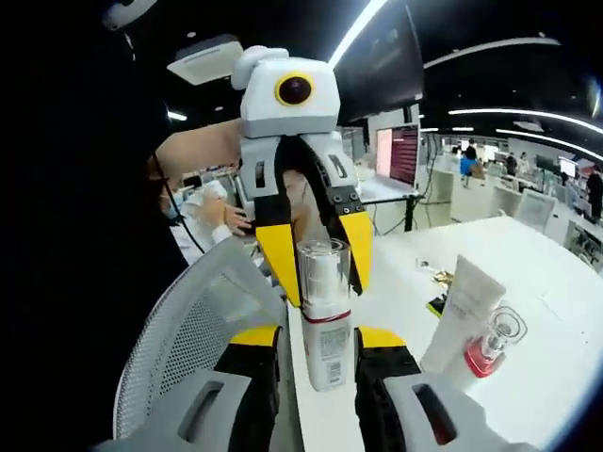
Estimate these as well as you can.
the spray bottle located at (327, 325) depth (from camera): 11 centimetres.
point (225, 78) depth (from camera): 261 centimetres.
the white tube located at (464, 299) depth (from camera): 13 centimetres.
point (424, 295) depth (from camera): 36 centimetres.
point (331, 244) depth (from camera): 12 centimetres.
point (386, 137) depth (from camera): 74 centimetres.
